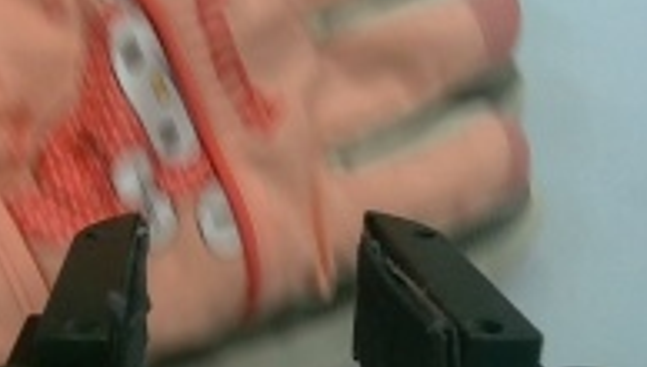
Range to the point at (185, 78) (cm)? 16.7cm
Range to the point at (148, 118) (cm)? 16.3cm
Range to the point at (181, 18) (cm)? 17.0cm
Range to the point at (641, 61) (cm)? 25.0cm
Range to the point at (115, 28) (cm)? 16.7cm
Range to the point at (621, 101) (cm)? 24.1cm
